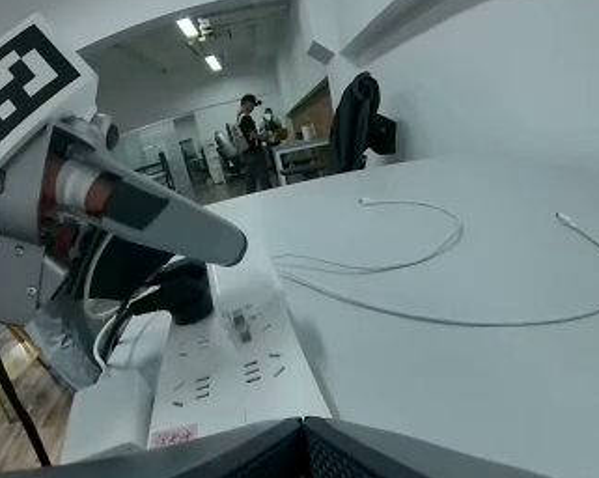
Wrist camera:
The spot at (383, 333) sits 7.1 inches from the camera.
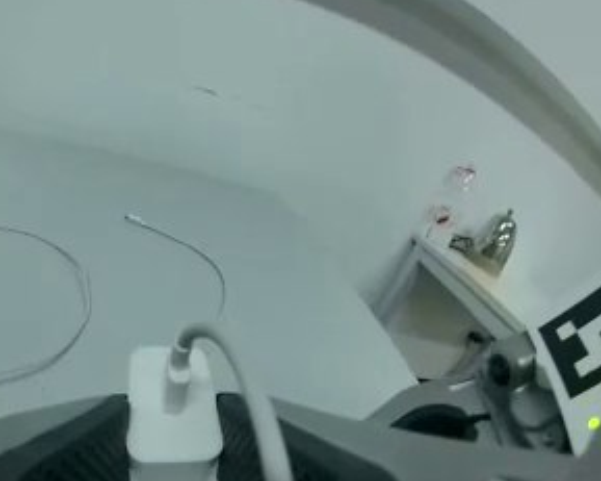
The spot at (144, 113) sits 33.4 inches from the camera.
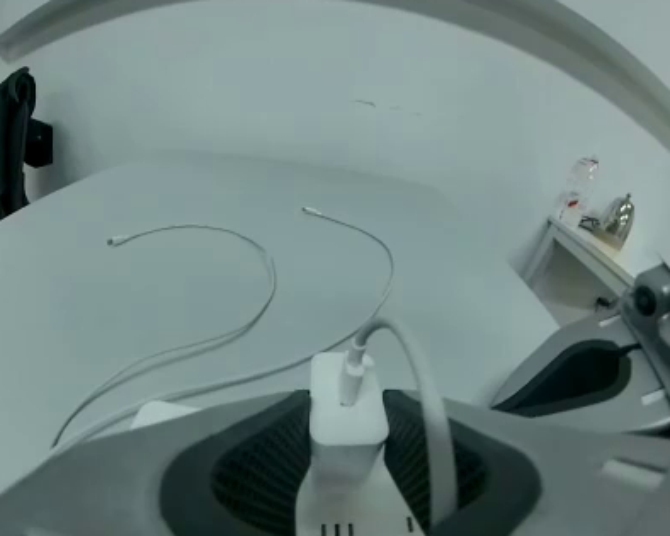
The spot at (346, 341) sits 8.8 inches from the camera.
